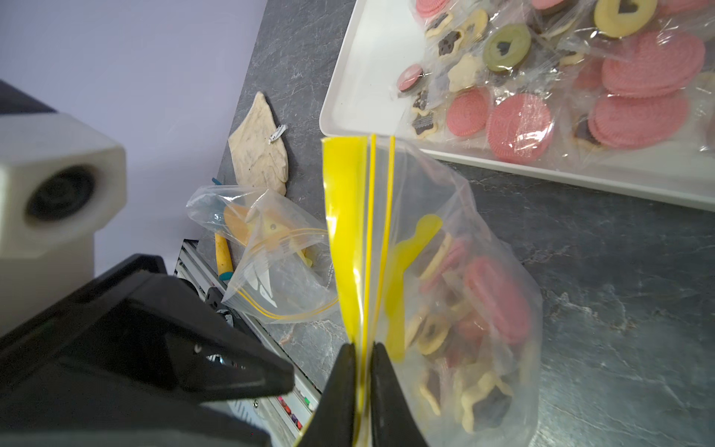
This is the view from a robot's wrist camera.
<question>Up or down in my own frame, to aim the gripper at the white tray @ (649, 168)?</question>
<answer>The gripper should go up.</answer>
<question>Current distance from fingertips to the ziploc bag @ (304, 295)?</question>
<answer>I'd put it at 25.8 centimetres.</answer>
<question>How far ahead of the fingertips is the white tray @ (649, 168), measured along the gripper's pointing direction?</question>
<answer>Roughly 9.5 centimetres ahead of the tips.</answer>
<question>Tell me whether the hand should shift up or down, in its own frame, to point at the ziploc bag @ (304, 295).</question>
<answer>Go down.</answer>
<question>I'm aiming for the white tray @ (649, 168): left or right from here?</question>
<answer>Right.</answer>
